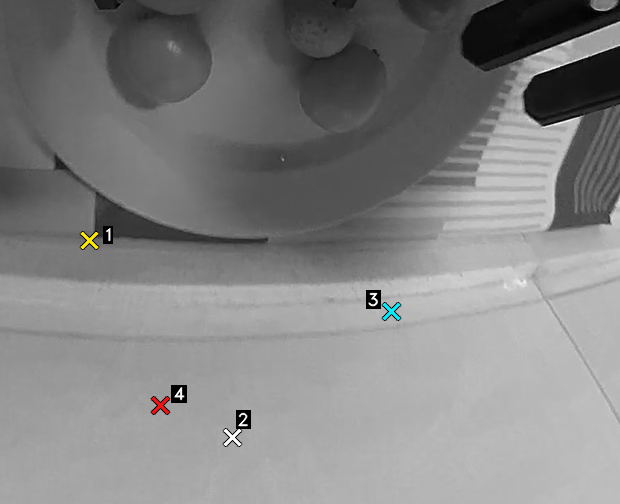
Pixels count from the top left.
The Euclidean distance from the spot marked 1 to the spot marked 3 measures 15.9 cm.
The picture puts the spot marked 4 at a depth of 19.3 cm.
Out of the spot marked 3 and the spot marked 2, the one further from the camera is the spot marked 3.
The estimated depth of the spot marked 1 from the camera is 21.6 cm.
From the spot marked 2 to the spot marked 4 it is 3.2 cm.
